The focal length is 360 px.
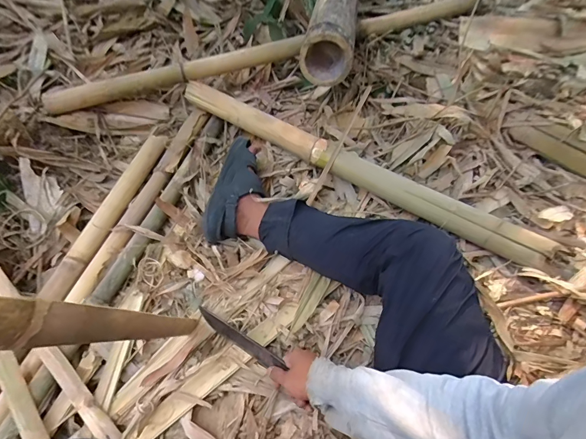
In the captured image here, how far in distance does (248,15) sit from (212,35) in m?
0.168

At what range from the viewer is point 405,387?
1.511 ft

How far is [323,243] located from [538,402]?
15.81 inches

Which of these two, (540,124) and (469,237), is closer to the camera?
(469,237)

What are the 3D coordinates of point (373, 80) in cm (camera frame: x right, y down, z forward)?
(23.6, -41.0, 105.8)

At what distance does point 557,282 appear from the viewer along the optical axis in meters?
0.621

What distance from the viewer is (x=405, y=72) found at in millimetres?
1024

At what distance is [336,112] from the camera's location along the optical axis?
0.990 m

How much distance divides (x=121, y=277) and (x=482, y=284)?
723 millimetres

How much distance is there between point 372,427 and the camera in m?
0.464

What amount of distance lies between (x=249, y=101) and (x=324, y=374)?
82.8 centimetres

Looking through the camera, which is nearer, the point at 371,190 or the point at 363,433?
the point at 363,433

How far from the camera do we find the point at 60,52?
101.5 cm

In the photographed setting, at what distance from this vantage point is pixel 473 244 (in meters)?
0.733

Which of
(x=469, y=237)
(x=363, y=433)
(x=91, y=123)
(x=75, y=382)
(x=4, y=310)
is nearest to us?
(x=4, y=310)

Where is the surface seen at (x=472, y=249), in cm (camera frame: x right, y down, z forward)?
(36.6, 6.2, 73.4)

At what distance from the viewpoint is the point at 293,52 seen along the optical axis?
1036 mm

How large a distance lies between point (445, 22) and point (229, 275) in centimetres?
103.7

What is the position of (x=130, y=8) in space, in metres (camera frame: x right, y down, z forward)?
(-0.552, -0.715, 1.208)

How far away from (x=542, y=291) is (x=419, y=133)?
1.373 ft

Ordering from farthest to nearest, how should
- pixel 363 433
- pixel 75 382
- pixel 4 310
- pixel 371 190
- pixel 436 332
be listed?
pixel 371 190 → pixel 75 382 → pixel 436 332 → pixel 363 433 → pixel 4 310

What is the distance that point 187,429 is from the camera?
608 millimetres

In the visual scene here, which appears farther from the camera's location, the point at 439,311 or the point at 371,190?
the point at 371,190
